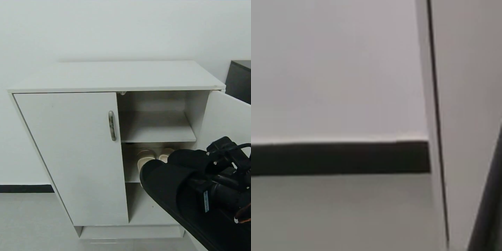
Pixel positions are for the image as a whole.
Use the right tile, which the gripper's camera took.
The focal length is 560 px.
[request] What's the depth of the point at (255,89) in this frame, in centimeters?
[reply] 81.8 cm
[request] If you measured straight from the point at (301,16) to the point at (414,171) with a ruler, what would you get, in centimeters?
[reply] 29.5 cm
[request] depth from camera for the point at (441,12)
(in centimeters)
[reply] 40.8 cm
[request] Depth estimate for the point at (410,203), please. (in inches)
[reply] 33.1 in
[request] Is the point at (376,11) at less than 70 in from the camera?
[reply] yes
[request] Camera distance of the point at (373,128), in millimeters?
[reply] 842 mm
